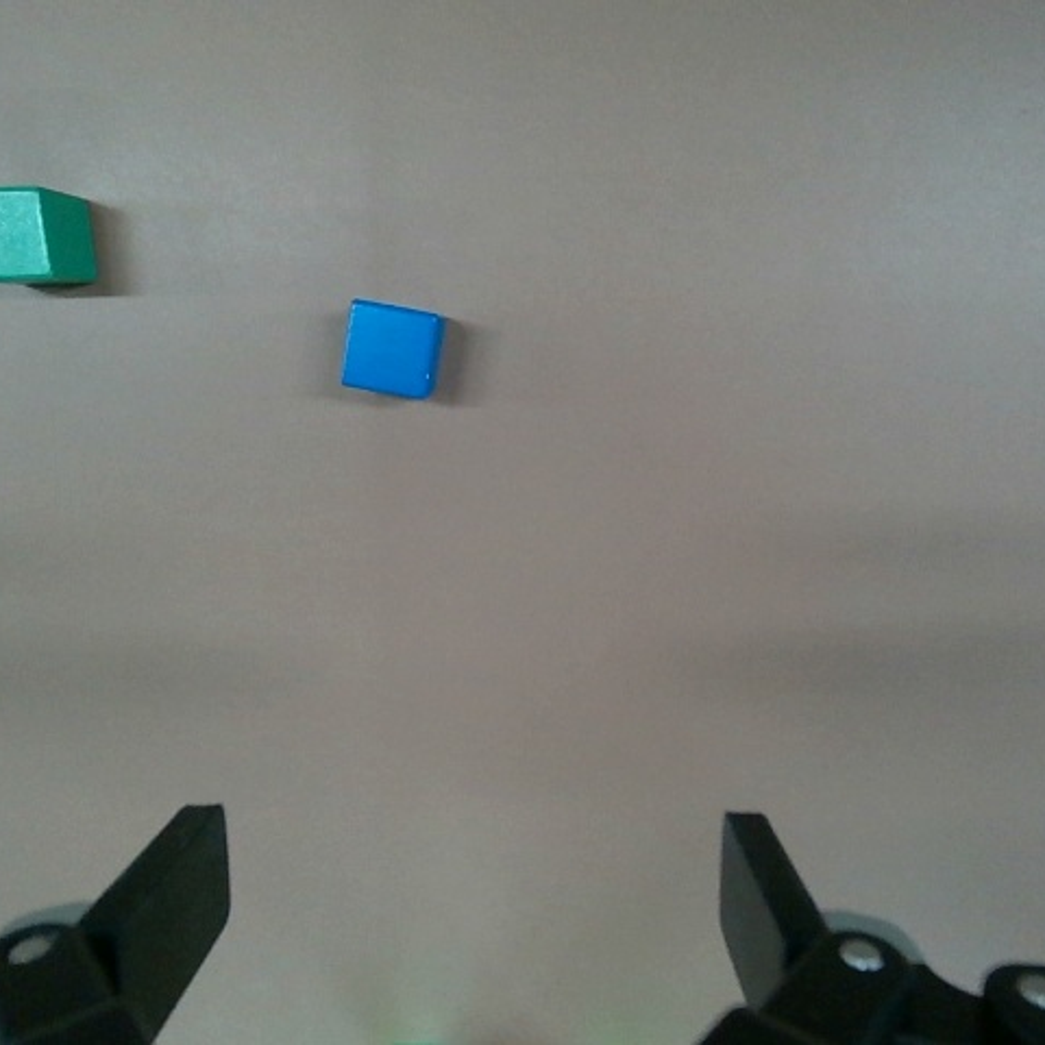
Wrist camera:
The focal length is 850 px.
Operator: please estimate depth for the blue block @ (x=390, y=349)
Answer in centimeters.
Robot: 47.5 centimeters
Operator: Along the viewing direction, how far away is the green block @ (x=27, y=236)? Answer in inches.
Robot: 18.2 inches
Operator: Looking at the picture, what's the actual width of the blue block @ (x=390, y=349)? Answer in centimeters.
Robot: 5.6 centimeters
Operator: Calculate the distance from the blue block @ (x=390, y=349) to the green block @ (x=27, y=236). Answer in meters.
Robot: 0.210 meters
